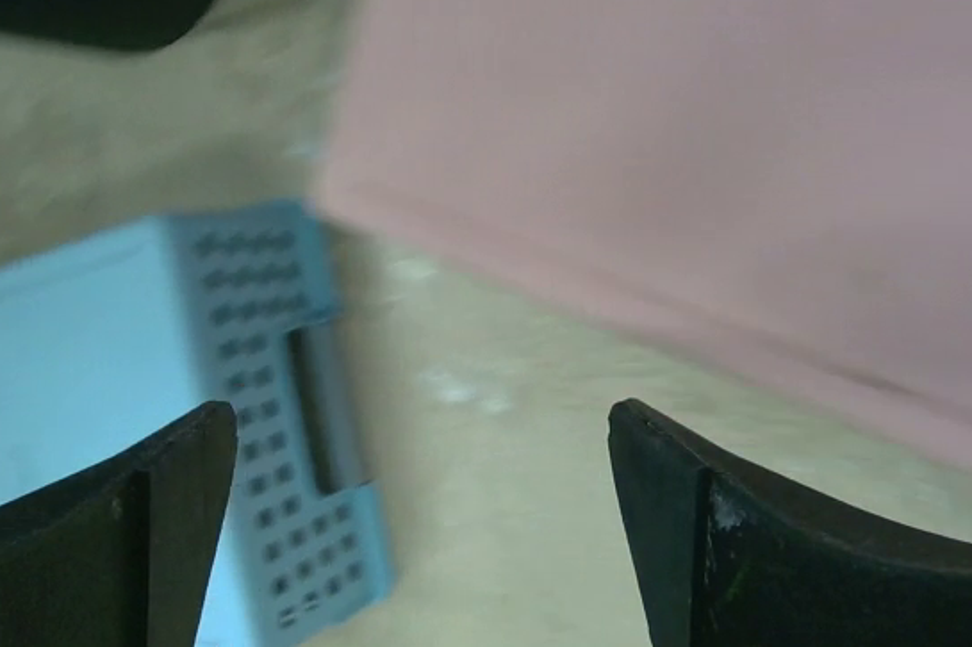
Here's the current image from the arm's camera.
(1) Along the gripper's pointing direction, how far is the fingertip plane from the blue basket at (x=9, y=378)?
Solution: Still 111 mm.
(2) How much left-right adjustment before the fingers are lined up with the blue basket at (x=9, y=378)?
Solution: About 198 mm left, I think.
